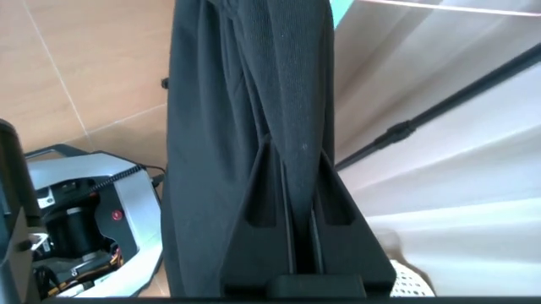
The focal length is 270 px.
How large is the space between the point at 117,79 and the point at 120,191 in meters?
0.61

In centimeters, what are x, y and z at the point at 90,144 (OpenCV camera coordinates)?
(-71.7, -2.6, 108.9)

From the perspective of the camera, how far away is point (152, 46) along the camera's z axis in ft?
4.29

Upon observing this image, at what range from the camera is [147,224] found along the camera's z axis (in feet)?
2.77

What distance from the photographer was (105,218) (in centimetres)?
82.6

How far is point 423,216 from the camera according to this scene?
2.631 feet

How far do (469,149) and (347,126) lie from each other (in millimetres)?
411

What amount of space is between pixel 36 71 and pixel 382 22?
1.33 metres

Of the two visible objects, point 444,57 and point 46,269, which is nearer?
point 444,57

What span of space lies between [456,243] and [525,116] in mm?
418

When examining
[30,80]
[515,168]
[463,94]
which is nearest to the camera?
[463,94]

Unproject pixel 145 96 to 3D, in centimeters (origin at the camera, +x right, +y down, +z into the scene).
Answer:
(-54.9, -24.7, 121.8)

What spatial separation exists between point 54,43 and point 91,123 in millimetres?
420

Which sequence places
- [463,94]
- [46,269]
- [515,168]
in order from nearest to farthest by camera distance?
[463,94] < [515,168] < [46,269]

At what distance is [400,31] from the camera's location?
25.85 inches

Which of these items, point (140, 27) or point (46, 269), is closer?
point (46, 269)

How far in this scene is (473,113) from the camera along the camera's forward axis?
579mm

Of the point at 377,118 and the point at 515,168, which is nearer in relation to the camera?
the point at 515,168

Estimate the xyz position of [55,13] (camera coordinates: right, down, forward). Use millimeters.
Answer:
(-969, -628, 1220)

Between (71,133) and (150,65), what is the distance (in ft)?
1.49

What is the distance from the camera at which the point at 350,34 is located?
2.417 feet

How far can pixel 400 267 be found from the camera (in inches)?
39.53

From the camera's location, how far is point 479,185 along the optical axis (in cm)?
62.7
